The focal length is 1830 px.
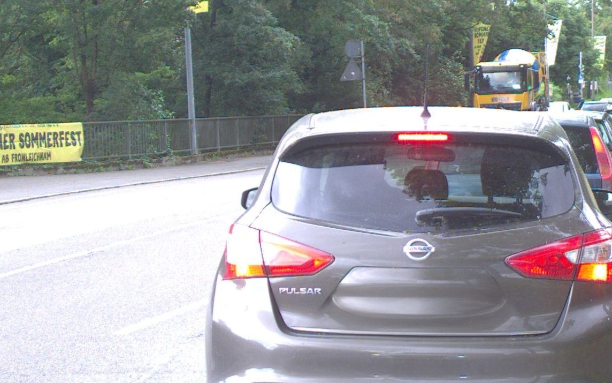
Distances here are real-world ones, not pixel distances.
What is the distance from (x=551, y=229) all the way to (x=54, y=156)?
36367mm

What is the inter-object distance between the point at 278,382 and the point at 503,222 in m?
1.06

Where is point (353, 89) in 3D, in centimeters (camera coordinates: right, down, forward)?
(182, -388, 7038)

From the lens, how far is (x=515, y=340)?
6.97 m

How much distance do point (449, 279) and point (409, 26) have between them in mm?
64918

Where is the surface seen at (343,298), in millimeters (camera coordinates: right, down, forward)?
(145, 407, 7053)

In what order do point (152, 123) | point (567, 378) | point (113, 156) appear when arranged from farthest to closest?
point (152, 123) > point (113, 156) > point (567, 378)

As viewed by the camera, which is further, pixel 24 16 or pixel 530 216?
pixel 24 16

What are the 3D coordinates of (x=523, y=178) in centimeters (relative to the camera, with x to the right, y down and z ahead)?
(87, -5, 727)

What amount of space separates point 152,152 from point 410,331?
3984 cm

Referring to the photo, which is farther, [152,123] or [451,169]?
[152,123]

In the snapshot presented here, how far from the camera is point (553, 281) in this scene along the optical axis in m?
7.02

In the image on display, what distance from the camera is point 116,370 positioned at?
10.9 m

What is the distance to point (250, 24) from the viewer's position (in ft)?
184

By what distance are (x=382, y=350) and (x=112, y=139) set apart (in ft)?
128

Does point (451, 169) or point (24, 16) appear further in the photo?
point (24, 16)

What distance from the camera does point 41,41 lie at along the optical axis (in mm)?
54385

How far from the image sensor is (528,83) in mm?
74476

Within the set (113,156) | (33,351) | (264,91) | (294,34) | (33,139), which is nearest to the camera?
(33,351)

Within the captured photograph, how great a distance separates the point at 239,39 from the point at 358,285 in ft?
169

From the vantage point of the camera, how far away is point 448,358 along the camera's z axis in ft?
22.8

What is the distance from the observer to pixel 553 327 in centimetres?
700

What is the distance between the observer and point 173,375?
34.6 ft
